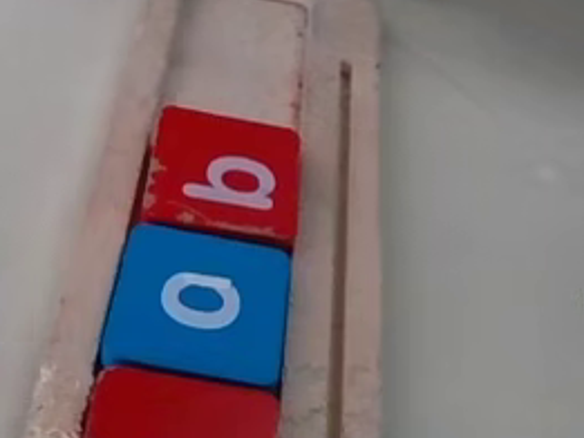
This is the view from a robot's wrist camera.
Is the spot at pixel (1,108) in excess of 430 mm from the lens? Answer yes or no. No.
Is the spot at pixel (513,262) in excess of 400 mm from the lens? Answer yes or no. No.
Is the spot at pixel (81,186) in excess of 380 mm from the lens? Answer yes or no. No.
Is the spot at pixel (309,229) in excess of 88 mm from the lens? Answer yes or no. Yes.
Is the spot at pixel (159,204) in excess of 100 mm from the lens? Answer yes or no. Yes.
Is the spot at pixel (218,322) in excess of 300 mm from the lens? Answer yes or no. No.
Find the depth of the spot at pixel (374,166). Judging by eye, the spot at pixel (374,166) is 200 mm from the camera.
